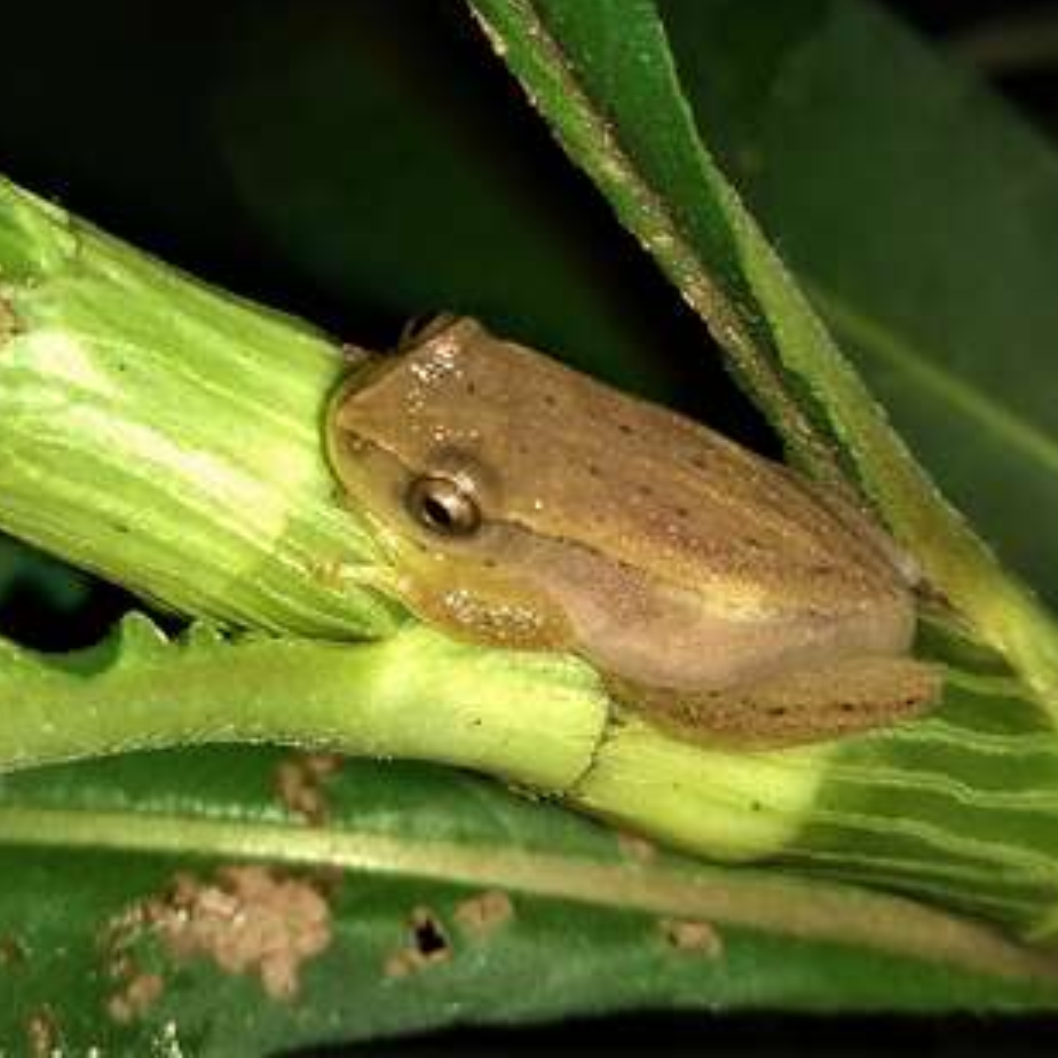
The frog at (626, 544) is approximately nine millimetres in width.
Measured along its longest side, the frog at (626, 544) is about twenty-four millimetres.
